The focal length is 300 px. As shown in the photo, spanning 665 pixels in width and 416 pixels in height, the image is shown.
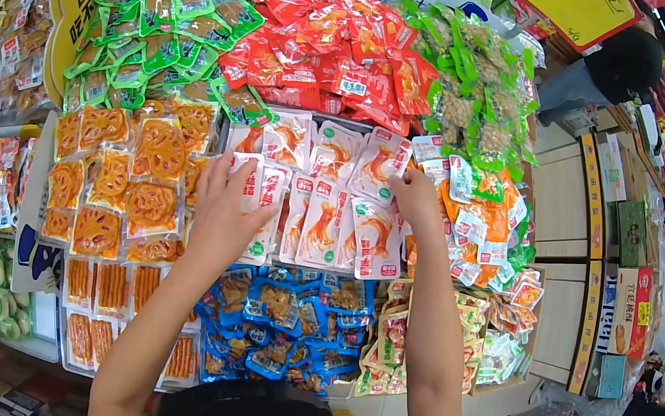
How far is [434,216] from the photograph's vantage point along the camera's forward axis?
0.380 metres

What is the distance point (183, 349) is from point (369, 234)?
0.386 meters

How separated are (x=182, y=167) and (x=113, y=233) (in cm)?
13.9

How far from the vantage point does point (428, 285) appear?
35.7 centimetres

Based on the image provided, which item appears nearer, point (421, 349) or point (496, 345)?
point (421, 349)

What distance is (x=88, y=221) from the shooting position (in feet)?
1.074

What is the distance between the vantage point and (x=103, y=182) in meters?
0.334

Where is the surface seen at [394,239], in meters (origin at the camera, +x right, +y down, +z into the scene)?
(0.097, 0.049, 0.465)

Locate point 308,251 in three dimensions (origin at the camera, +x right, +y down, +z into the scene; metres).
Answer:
(-0.035, 0.062, 0.425)

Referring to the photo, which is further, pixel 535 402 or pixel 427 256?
pixel 535 402

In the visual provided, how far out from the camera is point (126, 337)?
0.243 m

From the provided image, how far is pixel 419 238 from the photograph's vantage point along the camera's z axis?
1.248 feet

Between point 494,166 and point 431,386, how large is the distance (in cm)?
38.9

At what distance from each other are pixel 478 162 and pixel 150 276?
0.606m

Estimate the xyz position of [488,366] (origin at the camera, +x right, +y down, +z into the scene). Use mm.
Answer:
(411, 385, 614)

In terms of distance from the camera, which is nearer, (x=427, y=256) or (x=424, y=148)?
(x=427, y=256)

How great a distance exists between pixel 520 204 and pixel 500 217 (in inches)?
3.18

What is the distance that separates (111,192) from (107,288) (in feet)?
0.627

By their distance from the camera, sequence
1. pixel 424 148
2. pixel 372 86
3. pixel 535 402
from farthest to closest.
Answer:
pixel 535 402 → pixel 424 148 → pixel 372 86

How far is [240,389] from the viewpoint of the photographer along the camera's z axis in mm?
385

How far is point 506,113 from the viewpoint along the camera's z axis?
1.552 feet

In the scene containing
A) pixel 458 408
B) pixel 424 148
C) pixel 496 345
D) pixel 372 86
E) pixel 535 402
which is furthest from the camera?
pixel 535 402

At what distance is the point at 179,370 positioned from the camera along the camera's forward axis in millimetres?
442
